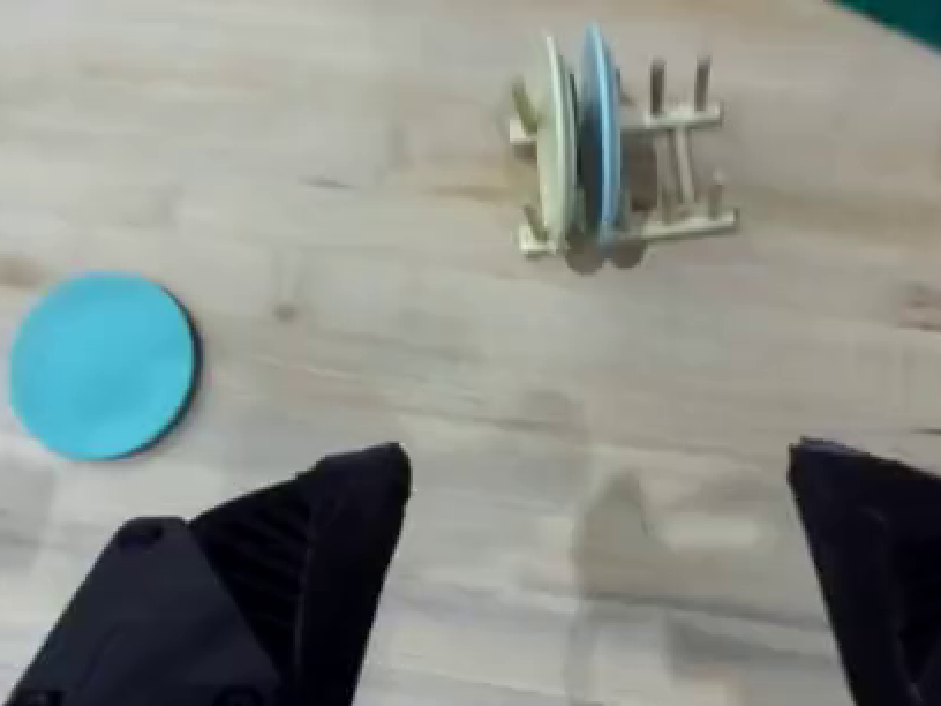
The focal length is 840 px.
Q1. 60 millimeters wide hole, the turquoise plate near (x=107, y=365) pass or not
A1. no

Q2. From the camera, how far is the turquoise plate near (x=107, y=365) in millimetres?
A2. I'd say 512 millimeters.

